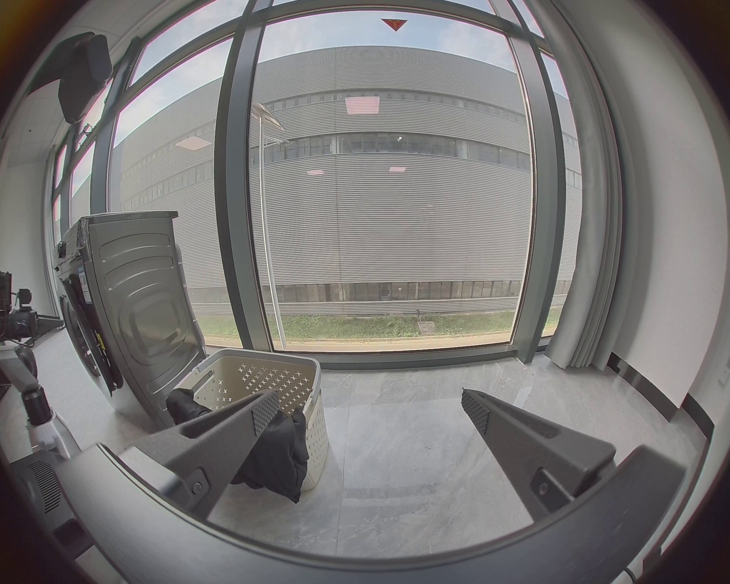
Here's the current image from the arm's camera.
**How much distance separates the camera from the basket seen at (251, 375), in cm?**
I'd estimate 56.8cm.

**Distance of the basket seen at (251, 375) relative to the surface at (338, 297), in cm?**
About 51.4cm.

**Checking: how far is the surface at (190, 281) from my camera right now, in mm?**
That's 905mm.

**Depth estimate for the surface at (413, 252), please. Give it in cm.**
It's roughly 87.5cm from the lens.

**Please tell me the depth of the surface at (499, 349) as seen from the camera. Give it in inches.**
It's 38.8in away.

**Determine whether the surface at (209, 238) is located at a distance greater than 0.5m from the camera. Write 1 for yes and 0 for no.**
1

